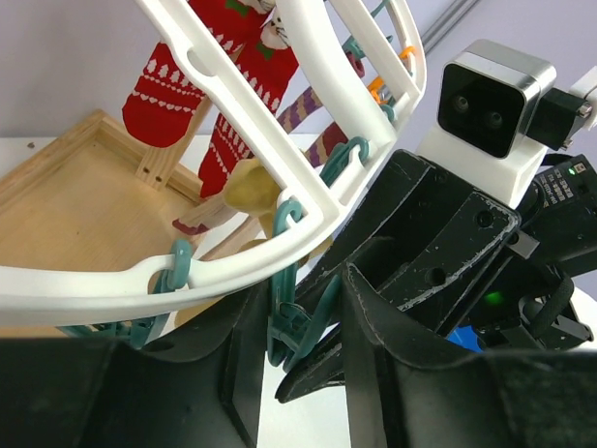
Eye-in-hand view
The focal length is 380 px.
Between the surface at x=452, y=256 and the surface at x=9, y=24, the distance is 51.0cm.
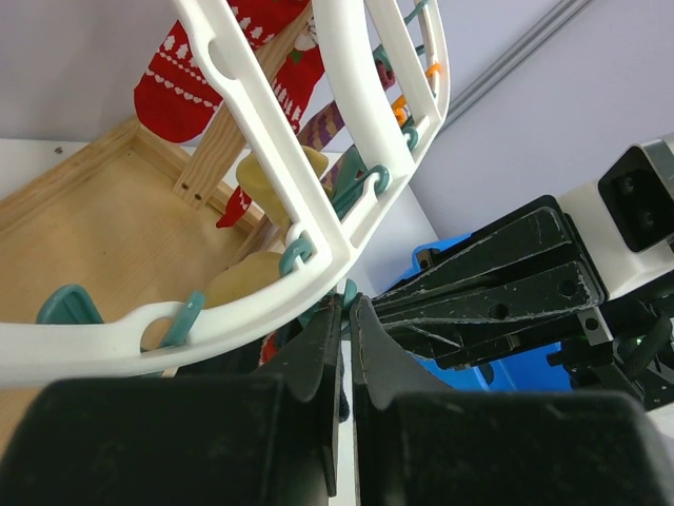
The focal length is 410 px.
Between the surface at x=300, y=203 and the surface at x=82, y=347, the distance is 7.0cm.
